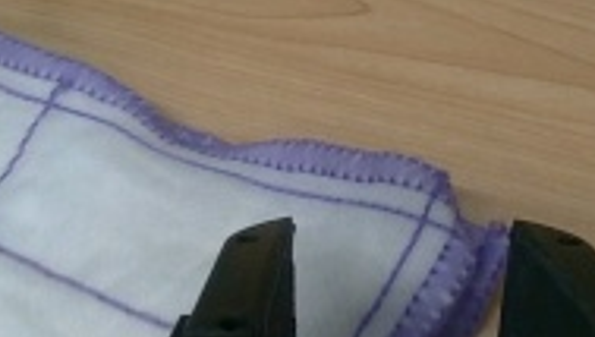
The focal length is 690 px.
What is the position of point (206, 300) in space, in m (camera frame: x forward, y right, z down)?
(0.078, -0.010, 0.015)

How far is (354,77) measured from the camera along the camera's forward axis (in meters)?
0.163

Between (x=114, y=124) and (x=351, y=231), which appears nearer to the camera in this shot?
(x=351, y=231)

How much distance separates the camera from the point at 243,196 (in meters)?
0.122

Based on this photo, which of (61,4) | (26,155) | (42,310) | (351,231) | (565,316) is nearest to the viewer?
(565,316)

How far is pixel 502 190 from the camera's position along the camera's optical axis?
0.451 ft

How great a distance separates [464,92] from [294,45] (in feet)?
0.145

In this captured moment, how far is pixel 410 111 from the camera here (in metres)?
0.154

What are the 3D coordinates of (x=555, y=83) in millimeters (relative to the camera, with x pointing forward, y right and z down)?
(151, 57, -19)

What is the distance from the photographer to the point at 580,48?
15.6 cm

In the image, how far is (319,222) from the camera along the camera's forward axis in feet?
0.371

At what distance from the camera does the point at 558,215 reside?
0.132m

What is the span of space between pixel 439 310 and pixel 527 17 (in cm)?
8.3

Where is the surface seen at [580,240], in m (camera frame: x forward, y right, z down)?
(0.088, 0.037, 0.010)

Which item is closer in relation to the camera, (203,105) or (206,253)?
(206,253)

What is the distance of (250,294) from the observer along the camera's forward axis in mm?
78

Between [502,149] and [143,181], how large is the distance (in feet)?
0.242

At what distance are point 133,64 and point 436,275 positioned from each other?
100 mm

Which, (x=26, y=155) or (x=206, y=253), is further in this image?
(x=26, y=155)

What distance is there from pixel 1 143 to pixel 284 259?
0.093 m

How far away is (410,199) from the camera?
11.2cm

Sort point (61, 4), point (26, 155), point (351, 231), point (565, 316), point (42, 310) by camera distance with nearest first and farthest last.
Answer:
point (565, 316) → point (351, 231) → point (42, 310) → point (26, 155) → point (61, 4)

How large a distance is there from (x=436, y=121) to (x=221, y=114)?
0.163 ft
